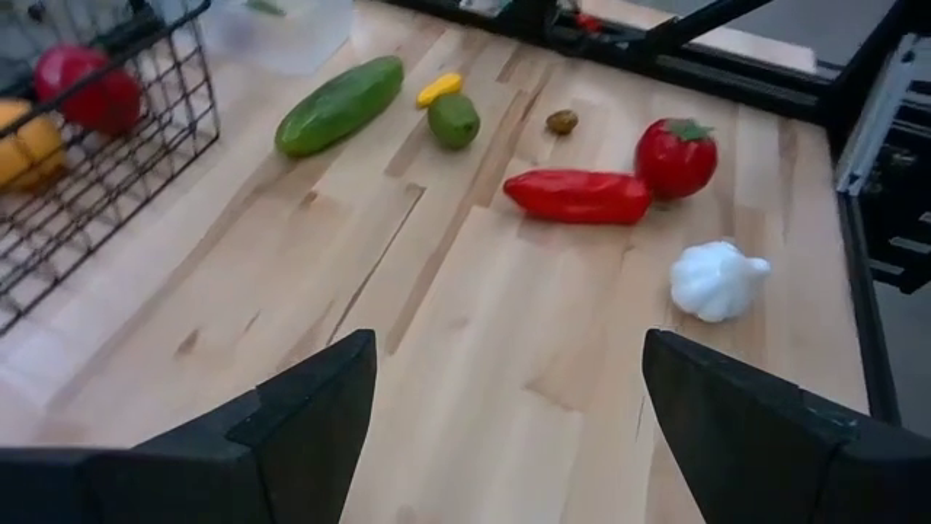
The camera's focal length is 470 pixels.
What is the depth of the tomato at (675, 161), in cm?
39.8
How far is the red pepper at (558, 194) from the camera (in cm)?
39.0
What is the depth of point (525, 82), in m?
0.53
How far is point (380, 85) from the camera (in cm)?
45.0
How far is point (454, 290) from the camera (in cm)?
35.3
